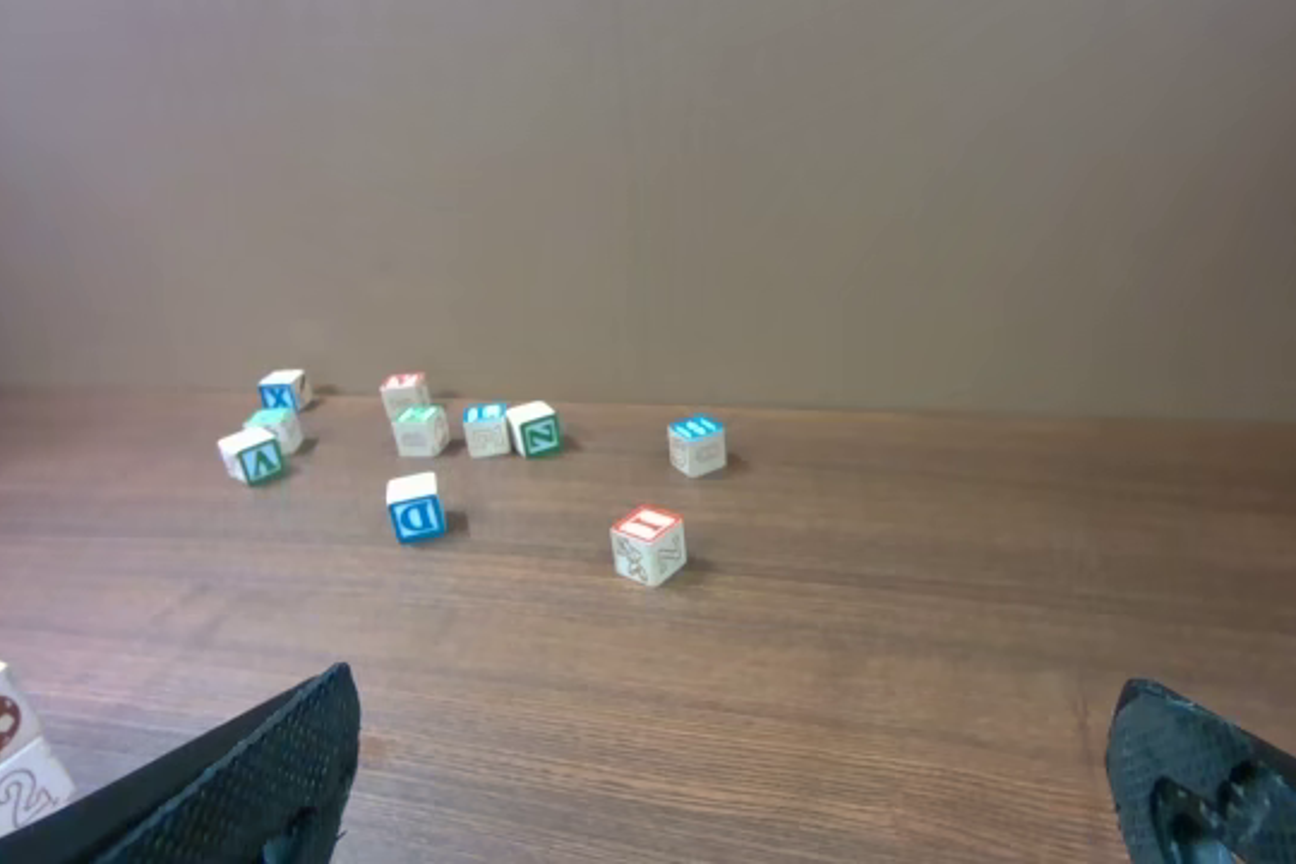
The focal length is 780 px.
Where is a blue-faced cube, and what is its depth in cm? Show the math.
Position in the image: (418, 519)
Opposite edges: (408, 475), (422, 538)
Span in pixels = √((422 − 408)² + (538 − 475)²) = 65 px
True span ≈ 4.1 cm
Depth = focal length × true span ÷ span in pixels = 780 × 4.1 ÷ 65 = 49.2 cm
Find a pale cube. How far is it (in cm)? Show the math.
Position in the image: (649, 531)
Opposite edges: (648, 507), (648, 584)
Span in pixels = 584 − 507 = 77 px
True span ≈ 4.2 cm
Depth = focal length × true span ÷ span in pixels = 780 × 4.2 ÷ 77 = 42.5 cm
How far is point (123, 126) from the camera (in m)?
0.653
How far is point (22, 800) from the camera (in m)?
0.267
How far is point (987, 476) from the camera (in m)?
0.525
